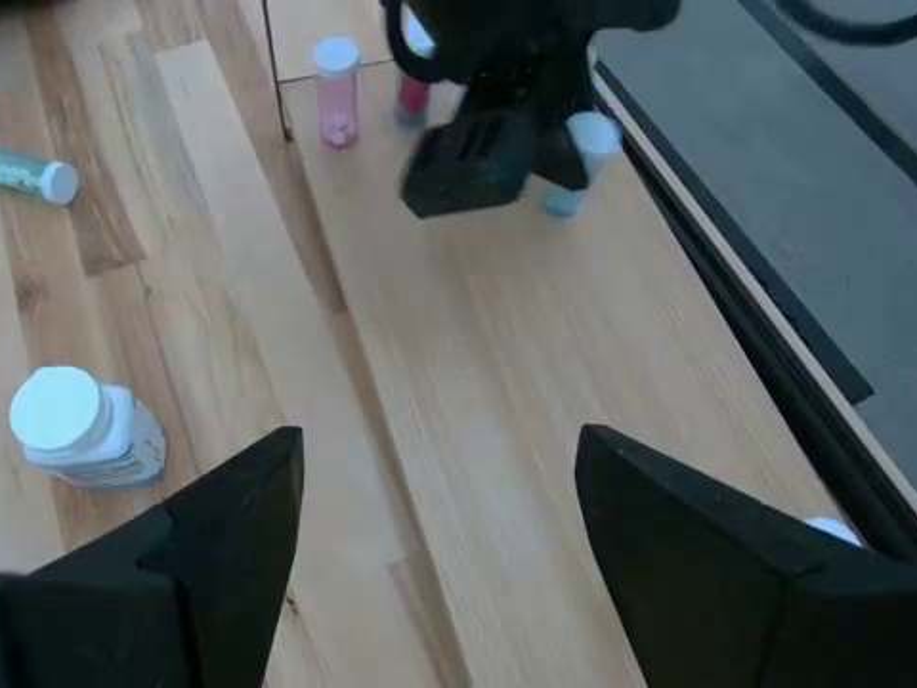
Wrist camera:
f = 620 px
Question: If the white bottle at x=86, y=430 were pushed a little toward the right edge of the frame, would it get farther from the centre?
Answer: no

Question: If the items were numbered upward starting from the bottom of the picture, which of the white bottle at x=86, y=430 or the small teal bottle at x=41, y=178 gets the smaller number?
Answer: the white bottle

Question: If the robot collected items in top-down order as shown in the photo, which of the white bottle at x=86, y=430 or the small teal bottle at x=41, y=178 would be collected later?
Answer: the white bottle

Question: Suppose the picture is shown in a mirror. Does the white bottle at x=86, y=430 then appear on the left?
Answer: no

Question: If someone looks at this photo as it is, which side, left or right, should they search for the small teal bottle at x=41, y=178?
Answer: left

